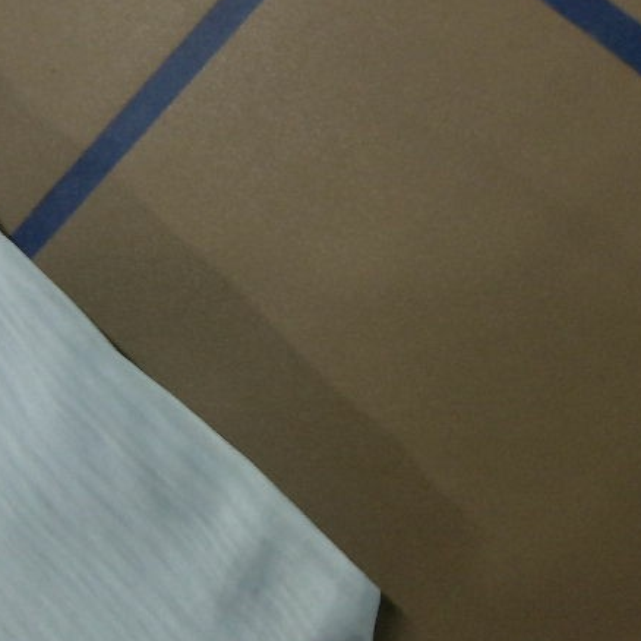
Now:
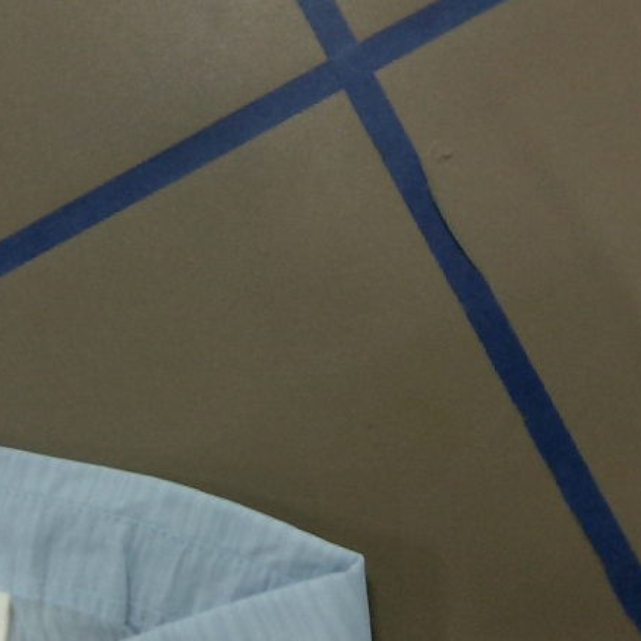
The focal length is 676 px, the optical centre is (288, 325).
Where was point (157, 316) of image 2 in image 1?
[260, 179]
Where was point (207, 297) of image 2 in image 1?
[306, 140]
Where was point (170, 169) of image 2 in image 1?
[223, 28]
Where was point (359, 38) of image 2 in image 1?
out of view
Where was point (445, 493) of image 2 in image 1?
out of view
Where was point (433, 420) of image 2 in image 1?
[605, 171]
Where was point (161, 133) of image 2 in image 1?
out of view
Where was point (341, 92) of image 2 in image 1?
out of view
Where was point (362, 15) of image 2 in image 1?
out of view
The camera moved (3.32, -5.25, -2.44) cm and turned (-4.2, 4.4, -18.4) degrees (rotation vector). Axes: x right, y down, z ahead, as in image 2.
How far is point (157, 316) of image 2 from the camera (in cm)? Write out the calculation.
In image 1: (260, 179)
Lens distortion: small
Corrected for the turn = (260, 179) rotated by (4.2, -4.4, 18.4) degrees = (264, 117)
Disparity in y = 117 - 316 = -199 px
Pixels from centre = 117 - 325 = -208 px
Depth = (focal length · move down - pixels from centre · move ahead) / disparity = (676 · (-5.25) - (-208) · (-2.44)) / (-199) = (-3549 - 507.52) / (-199) = -4056.52 / (-199) = 20.4 cm
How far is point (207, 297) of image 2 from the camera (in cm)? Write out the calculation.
In image 1: (306, 140)
Lens distortion: small
Corrected for the turn = (306, 140) rotated by (4.2, -4.4, 18.4) degrees = (321, 94)
Disparity in y = 94 - 297 = -203 px
Pixels from centre = 94 - 325 = -231 px
Depth = (focal length · move down - pixels from centre · move ahead) / disparity = (676 · (-5.25) - (-231) · (-2.44)) / (-203) = (-3549 - 563.64) / (-203) = -4112.64 / (-203) = 20.3 cm
